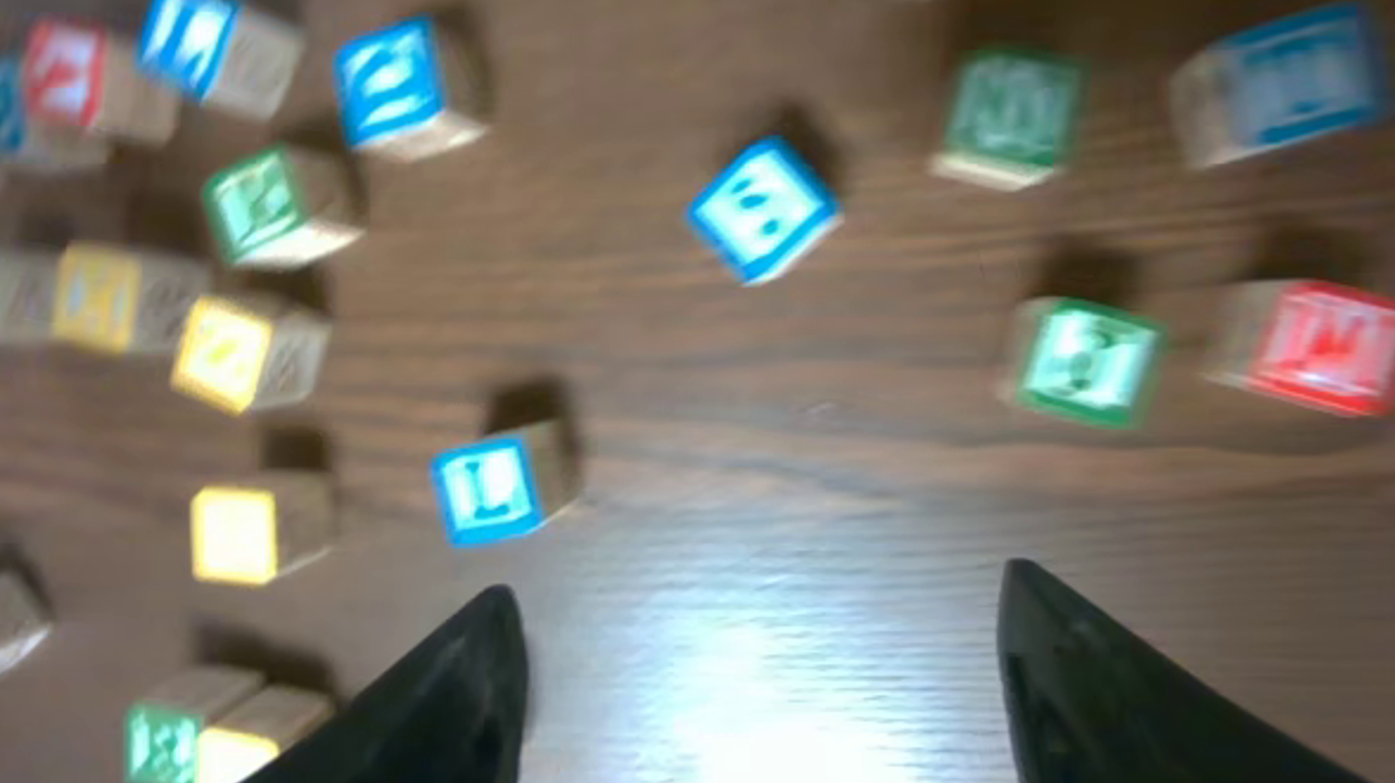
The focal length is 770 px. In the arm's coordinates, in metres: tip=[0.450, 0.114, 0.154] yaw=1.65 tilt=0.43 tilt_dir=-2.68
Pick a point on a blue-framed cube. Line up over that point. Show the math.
Blue-framed cube: pixel (1284, 86)
Going straight down, the gripper lands at: (827, 450)
Gap right in the picture: about 0.118 m
Gap up in the picture: about 0.102 m
Picture right, in the arm's axes = (cos(yaw), sin(yaw)) = (cos(1.65), sin(1.65)) = (-0.079, 0.997)
Picture up, in the arm's axes = (-sin(yaw), cos(yaw)) = (-0.997, -0.079)
Move = gap right * picture right + gap up * picture up = 0.118 * (-0.079, 0.997) + 0.102 * (-0.997, -0.079) = (-0.111, 0.110) m
New position = tip + move = (0.450, 0.114) + (-0.111, 0.110) = (0.339, 0.224) m
Distance to move = sqrt((-0.111)^2 + 0.110^2) = 0.156 m
Lined up before the move (within 0.02 m)? 0.156 >= 0.02, so no
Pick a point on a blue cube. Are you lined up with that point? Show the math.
Blue cube: pixel (762, 212)
Going straight down, the gripper lands at: (827, 450)
Gap right in the picture: about -0.016 m
Gap up in the picture: about 0.073 m
Picture right, in the arm's axes = (cos(yaw), sin(yaw)) = (cos(1.65), sin(1.65)) = (-0.079, 0.997)
Picture up, in the arm's axes = (-sin(yaw), cos(yaw)) = (-0.997, -0.079)
Move = gap right * picture right + gap up * picture up = -0.016 * (-0.079, 0.997) + 0.073 * (-0.997, -0.079) = (-0.072, -0.022) m
New position = tip + move = (0.450, 0.114) + (-0.072, -0.022) = (0.378, 0.092) m
Distance to move = sqrt((-0.072)^2 + (-0.022)^2) = 0.075 m
Lined up (within 0.02 m)? 0.075 >= 0.02, so no
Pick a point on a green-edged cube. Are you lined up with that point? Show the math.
Green-edged cube: pixel (1004, 150)
Going straight down, the gripper lands at: (827, 450)
Gap right in the picture: about 0.050 m
Gap up in the picture: about 0.087 m
Picture right, in the arm's axes = (cos(yaw), sin(yaw)) = (cos(1.65), sin(1.65)) = (-0.079, 0.997)
Picture up, in the arm's axes = (-sin(yaw), cos(yaw)) = (-0.997, -0.079)
Move = gap right * picture right + gap up * picture up = 0.050 * (-0.079, 0.997) + 0.087 * (-0.997, -0.079) = (-0.091, 0.043) m
New position = tip + move = (0.450, 0.114) + (-0.091, 0.043) = (0.359, 0.157) m
Distance to move = sqrt((-0.091)^2 + 0.043^2) = 0.101 m
Lined up (within 0.02 m)? 0.101 >= 0.02, so no
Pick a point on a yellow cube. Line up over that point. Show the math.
Yellow cube: pixel (262, 520)
Going straight down, the gripper lands at: (827, 450)
Gap right in the picture: about -0.188 m
Gap up in the picture: about -0.025 m
Picture right, in the arm's axes = (cos(yaw), sin(yaw)) = (cos(1.65), sin(1.65)) = (-0.079, 0.997)
Picture up, in the arm's axes = (-sin(yaw), cos(yaw)) = (-0.997, -0.079)
Move = gap right * picture right + gap up * picture up = -0.188 * (-0.079, 0.997) + (-0.025) * (-0.997, -0.079) = (0.040, -0.185) m
New position = tip + move = (0.450, 0.114) + (0.040, -0.185) = (0.490, -0.071) m
Distance to move = sqrt(0.040^2 + (-0.185)^2) = 0.189 m
Lined up before the move (within 0.02 m)? 0.189 >= 0.02, so no
